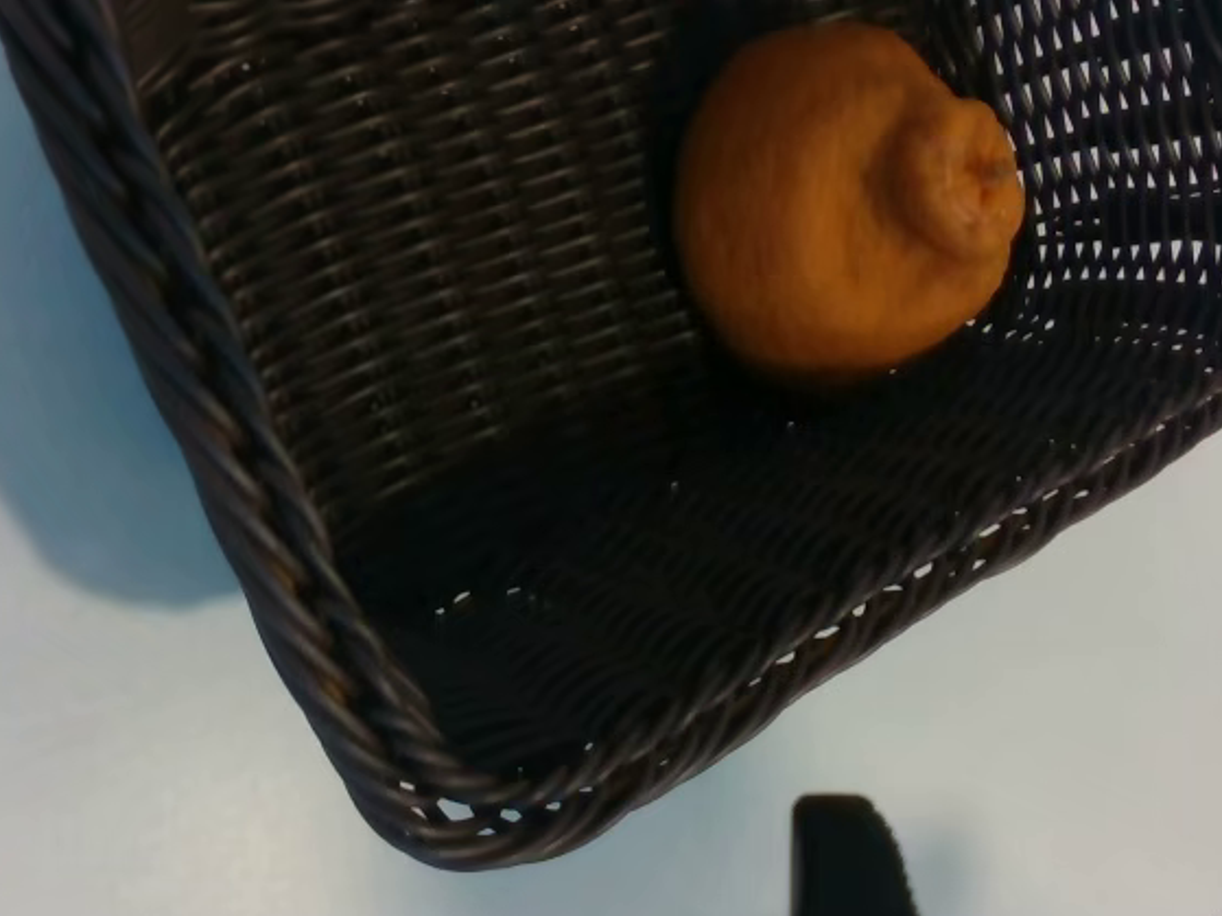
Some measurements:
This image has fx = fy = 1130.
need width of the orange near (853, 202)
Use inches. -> 3.8 inches.
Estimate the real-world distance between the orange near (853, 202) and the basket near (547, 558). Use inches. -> 4.9 inches.
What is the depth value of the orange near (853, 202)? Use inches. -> 11.6 inches.
